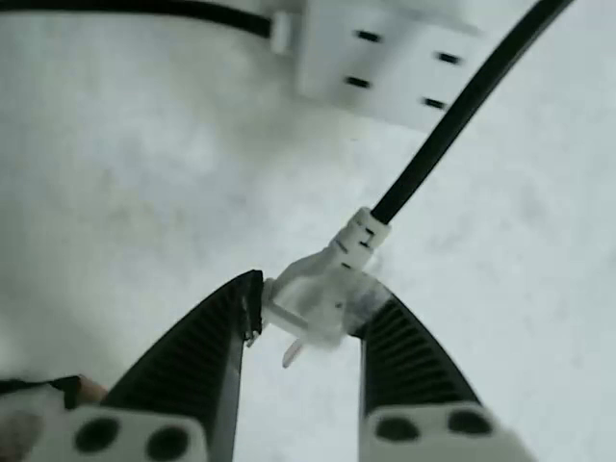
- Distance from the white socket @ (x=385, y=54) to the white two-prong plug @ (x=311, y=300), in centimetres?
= 6.9
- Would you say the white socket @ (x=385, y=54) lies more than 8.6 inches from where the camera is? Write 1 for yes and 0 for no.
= 0
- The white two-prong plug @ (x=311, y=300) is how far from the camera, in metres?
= 0.117
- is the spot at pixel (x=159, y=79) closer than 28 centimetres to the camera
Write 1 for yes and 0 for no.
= 1
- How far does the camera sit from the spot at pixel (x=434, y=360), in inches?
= 3.7
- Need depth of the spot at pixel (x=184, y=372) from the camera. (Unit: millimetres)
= 90
